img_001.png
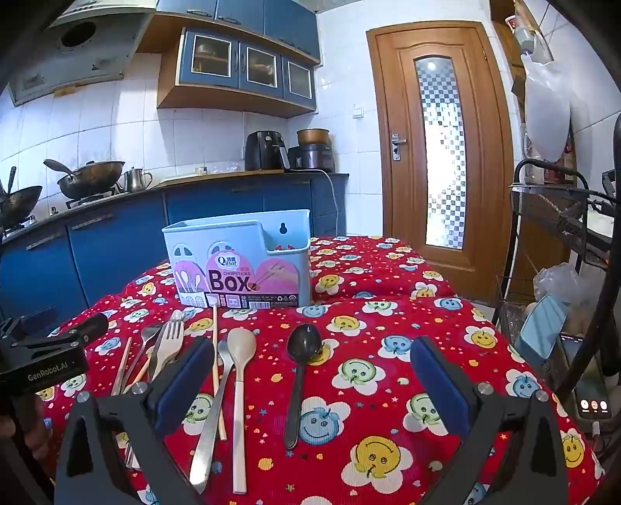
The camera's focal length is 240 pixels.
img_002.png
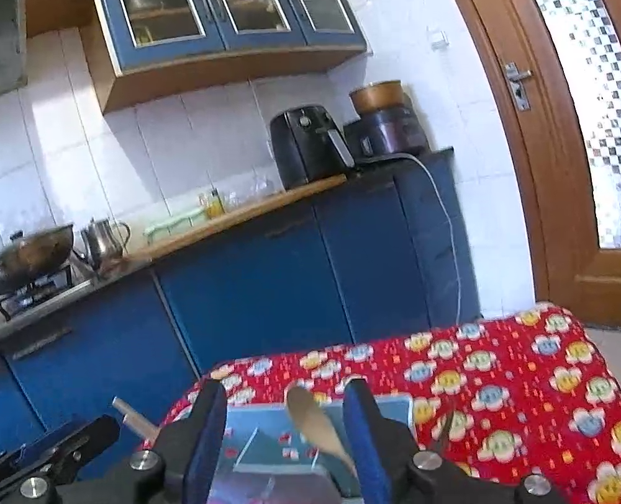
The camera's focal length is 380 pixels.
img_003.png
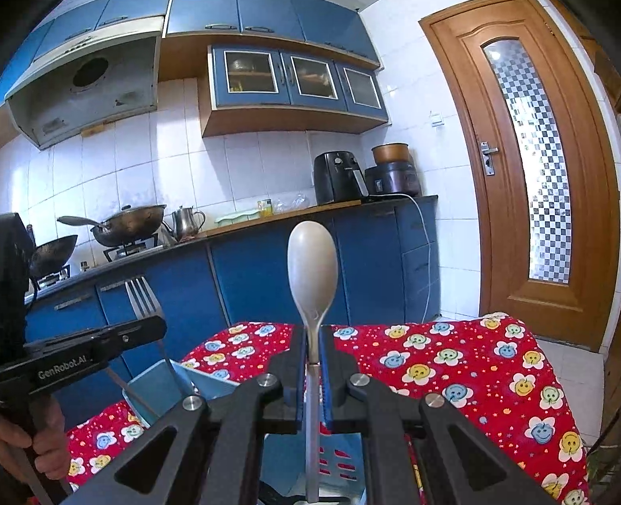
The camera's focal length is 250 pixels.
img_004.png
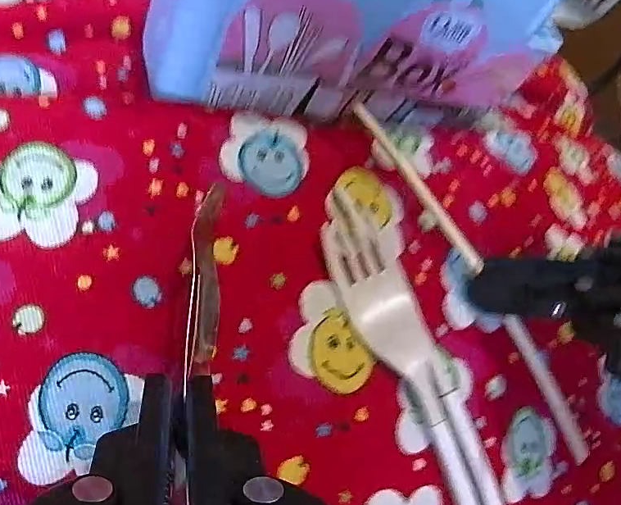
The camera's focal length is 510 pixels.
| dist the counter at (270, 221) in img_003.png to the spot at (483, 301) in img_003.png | 1.240 m |
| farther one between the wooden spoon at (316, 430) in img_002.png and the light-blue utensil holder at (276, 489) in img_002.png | the wooden spoon |
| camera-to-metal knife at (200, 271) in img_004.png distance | 0.150 m |
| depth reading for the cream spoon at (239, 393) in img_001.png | 0.149 m |
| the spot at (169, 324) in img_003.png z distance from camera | 0.615 m |
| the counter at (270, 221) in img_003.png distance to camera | 0.769 m |
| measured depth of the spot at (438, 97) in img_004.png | 0.229 m |
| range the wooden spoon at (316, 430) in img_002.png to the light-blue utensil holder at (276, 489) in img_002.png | 0.050 m |
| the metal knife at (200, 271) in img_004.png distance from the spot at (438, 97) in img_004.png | 0.147 m |
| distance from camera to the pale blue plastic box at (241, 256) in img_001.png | 0.260 m |
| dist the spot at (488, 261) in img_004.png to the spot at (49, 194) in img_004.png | 0.165 m |
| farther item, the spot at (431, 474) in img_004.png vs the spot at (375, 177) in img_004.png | the spot at (375, 177) in img_004.png |
